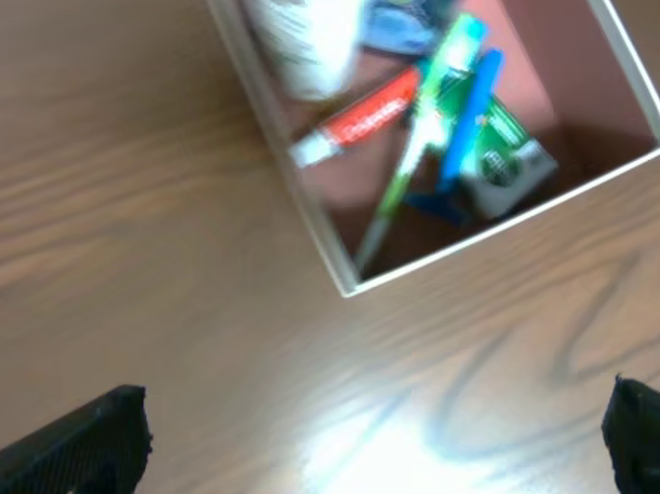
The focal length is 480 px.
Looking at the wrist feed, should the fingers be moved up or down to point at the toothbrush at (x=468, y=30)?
Up.
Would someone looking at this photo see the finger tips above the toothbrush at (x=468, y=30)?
No.
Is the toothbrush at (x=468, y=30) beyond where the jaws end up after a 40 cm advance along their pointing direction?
No.
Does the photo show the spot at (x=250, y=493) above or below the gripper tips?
Below.
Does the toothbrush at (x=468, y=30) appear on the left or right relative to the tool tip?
Right.
